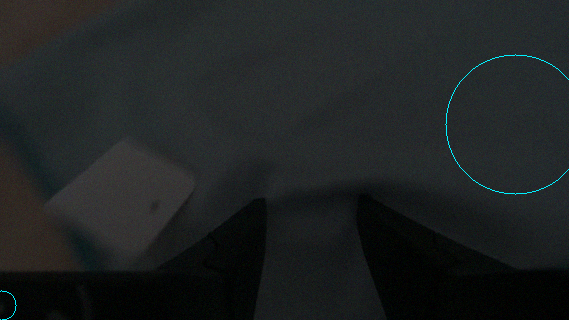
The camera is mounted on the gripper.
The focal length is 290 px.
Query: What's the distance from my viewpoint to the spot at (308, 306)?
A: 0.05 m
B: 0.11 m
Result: B
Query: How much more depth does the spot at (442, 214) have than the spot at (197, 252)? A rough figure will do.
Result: 0.03 m.
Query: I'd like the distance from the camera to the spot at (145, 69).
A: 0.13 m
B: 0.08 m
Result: A
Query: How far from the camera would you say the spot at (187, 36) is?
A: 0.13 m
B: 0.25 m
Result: A
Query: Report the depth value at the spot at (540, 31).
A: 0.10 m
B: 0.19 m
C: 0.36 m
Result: A
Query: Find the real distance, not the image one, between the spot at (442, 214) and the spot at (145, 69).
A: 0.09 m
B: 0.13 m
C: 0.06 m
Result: B
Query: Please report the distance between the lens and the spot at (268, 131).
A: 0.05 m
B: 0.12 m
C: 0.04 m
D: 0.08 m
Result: B
